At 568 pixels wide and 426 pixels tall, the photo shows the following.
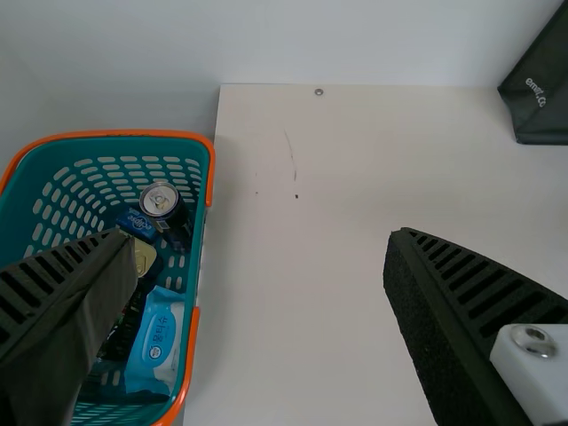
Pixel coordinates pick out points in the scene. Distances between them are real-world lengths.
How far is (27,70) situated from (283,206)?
1.602 ft

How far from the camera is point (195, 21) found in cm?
50.4

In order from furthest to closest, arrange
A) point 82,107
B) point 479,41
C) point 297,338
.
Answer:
1. point 82,107
2. point 479,41
3. point 297,338

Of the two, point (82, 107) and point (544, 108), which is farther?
point (82, 107)

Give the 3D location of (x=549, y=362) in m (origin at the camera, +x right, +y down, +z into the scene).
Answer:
(0.045, 0.026, 0.059)

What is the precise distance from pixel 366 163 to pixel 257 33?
258 millimetres

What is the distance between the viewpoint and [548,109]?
0.495 metres

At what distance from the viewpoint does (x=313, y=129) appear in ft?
1.844

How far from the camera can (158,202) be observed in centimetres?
48.3

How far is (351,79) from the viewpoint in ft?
1.958

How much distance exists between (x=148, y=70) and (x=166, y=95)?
2.25 inches

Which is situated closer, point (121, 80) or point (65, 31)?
point (65, 31)

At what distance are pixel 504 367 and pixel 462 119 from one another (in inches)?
23.64

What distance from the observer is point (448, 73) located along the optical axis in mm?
584

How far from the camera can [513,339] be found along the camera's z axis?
6.3 cm

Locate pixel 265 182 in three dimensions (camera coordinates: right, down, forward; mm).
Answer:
(-27, -37, 517)

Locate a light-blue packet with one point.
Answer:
[158,342]

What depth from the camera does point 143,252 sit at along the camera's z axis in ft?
1.833
